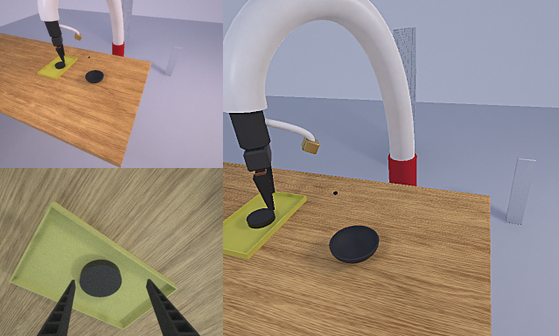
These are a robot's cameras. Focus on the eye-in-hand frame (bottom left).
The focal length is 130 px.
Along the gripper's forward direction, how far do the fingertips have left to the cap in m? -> 0.04 m.
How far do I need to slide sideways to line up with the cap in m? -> 0.01 m left.
